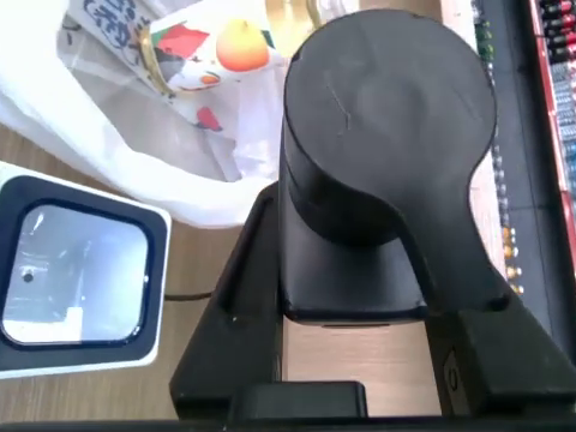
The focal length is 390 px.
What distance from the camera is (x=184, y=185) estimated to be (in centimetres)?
32.0

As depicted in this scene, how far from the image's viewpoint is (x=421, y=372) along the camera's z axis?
34.2 centimetres

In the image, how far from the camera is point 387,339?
14.30 inches

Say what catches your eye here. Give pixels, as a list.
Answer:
- scanner (60,282)
- bag (108,132)
- dark can (390,108)

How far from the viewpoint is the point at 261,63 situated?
13.77 inches

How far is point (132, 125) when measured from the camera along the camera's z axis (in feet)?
1.24

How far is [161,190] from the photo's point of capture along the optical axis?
304 mm

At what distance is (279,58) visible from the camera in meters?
0.34
